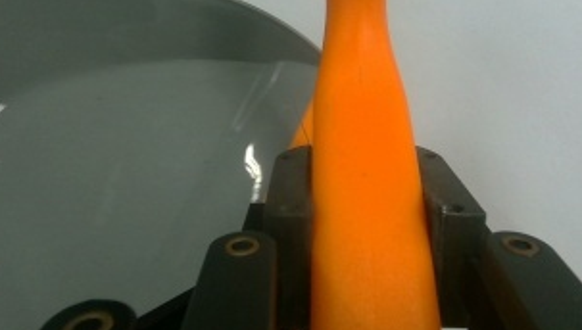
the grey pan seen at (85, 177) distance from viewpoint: 16.5 cm
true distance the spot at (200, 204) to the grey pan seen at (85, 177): 4.7 cm
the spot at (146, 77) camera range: 18.7 cm
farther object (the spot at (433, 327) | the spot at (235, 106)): the spot at (235, 106)
